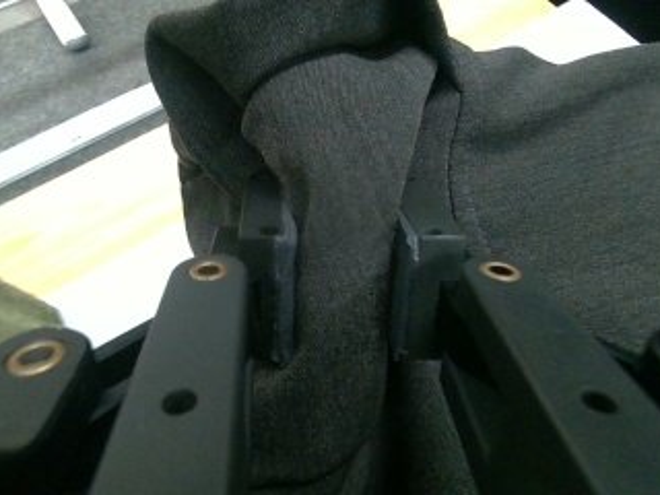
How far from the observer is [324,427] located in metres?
0.09

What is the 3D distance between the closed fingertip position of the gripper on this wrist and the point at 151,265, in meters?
0.23

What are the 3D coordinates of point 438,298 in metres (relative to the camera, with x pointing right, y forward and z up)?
(0.021, 0.088, -0.010)

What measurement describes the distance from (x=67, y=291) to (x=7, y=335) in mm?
90

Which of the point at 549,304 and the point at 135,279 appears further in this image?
the point at 135,279

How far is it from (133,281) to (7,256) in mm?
103

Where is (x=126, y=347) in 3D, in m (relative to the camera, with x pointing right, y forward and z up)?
(-0.035, 0.074, -0.017)

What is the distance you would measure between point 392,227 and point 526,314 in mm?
32

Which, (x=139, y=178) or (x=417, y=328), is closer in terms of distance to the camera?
(x=417, y=328)

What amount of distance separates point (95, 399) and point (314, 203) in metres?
0.05

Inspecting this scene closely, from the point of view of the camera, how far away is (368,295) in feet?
0.30

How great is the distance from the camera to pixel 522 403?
0.06 meters

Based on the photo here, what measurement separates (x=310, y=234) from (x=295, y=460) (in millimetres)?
45

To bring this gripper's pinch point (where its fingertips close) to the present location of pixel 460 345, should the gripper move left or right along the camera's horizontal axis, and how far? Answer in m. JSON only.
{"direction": "right", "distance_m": 0.026}

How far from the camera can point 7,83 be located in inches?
47.06

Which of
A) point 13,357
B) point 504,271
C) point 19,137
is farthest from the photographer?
point 19,137

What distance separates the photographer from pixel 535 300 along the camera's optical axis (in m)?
0.07

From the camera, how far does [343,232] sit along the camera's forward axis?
0.09m

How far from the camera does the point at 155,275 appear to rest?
301mm

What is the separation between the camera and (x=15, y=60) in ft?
4.06

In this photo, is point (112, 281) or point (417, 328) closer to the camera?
point (417, 328)

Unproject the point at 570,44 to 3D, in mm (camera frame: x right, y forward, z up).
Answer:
(224, 431, 190)

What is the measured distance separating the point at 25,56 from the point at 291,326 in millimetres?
1567

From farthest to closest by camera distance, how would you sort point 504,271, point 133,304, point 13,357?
point 133,304
point 504,271
point 13,357

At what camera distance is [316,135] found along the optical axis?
94 mm

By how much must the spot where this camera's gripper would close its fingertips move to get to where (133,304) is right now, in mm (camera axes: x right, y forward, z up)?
(-130, 184, -43)

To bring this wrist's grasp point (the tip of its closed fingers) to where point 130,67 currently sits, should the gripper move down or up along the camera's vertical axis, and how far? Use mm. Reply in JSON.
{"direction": "up", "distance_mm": 517}
